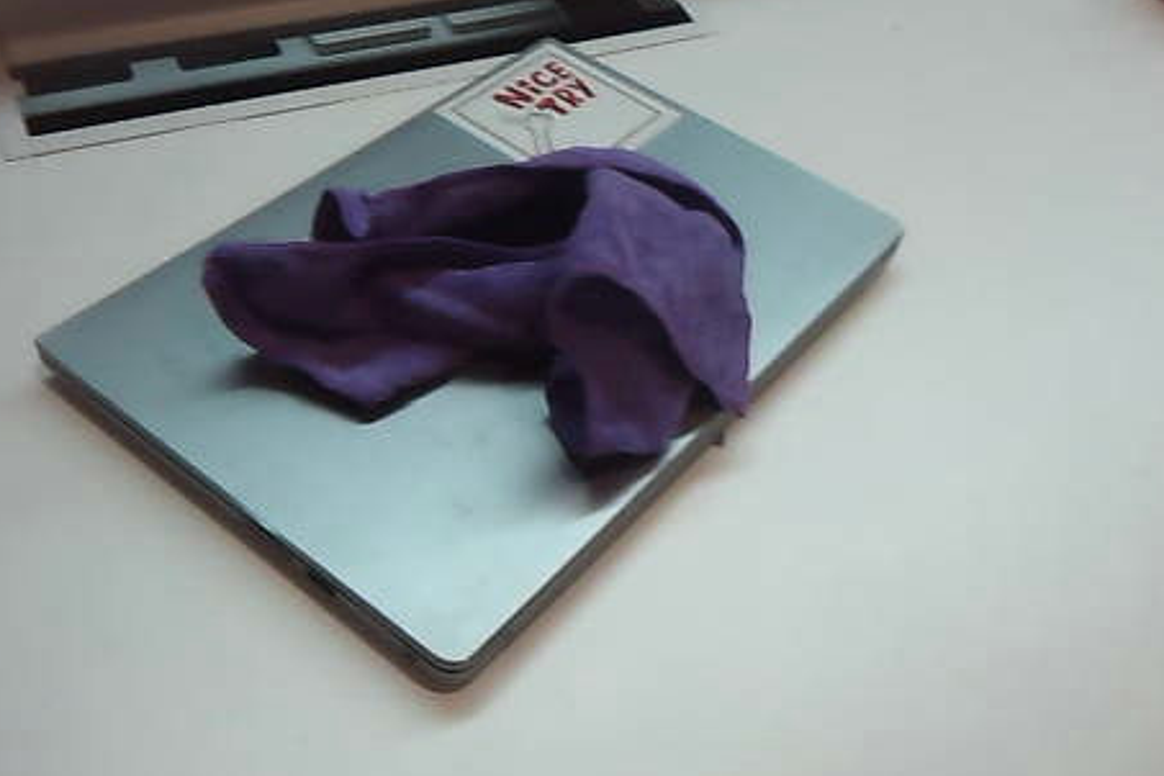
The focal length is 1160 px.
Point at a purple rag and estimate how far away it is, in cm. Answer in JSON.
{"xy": [589, 263], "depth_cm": 40.6}
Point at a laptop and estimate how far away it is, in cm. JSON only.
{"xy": [435, 520], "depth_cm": 42.7}
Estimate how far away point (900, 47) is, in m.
0.702
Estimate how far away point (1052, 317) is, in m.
0.562
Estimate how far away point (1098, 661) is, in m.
0.440
